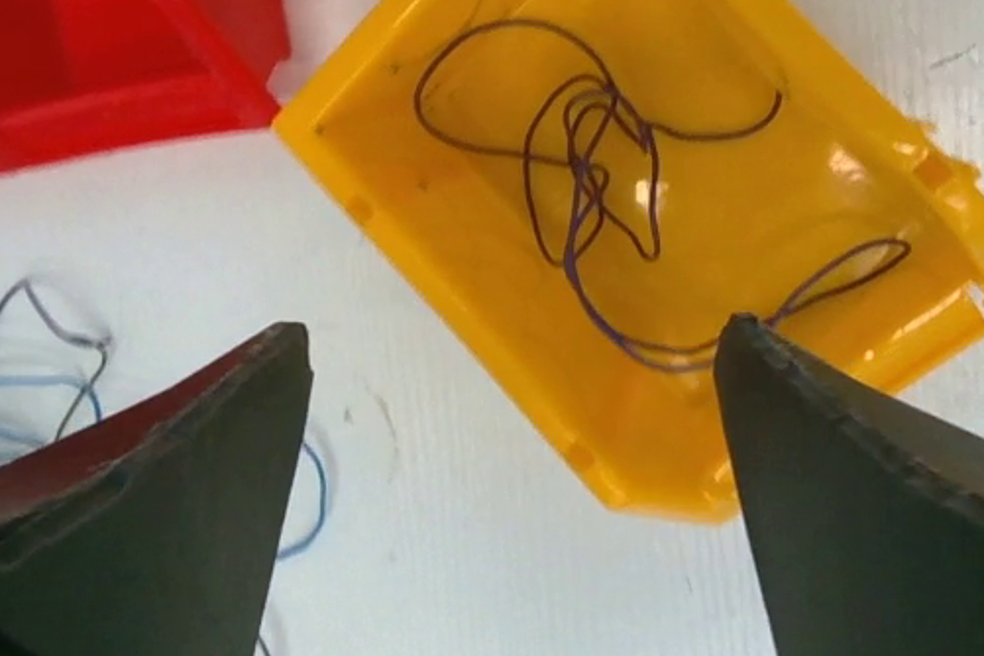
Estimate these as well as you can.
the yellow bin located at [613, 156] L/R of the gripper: right
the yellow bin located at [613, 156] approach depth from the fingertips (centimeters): 12
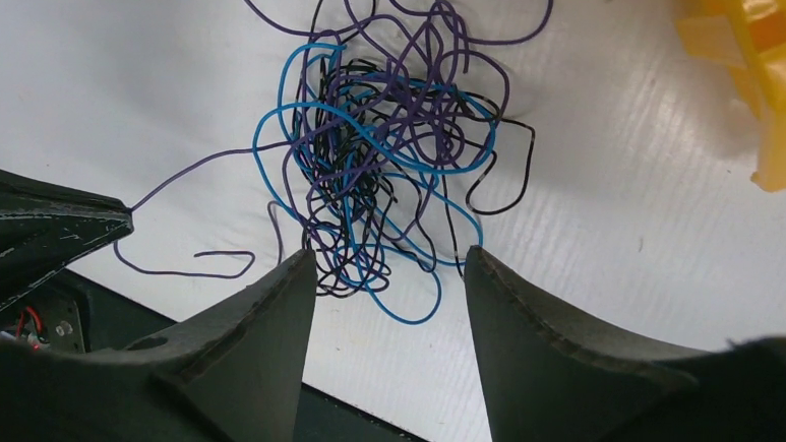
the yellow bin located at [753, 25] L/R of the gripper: right
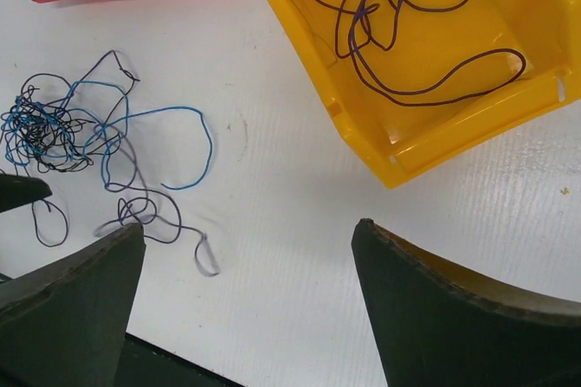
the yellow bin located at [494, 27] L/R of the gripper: right
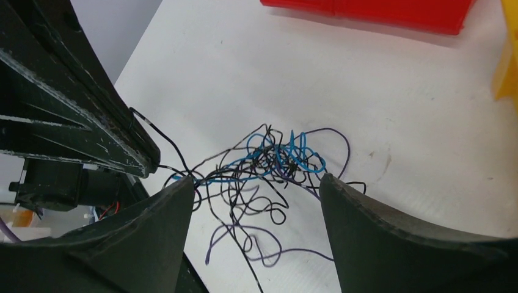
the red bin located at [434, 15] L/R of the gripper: right
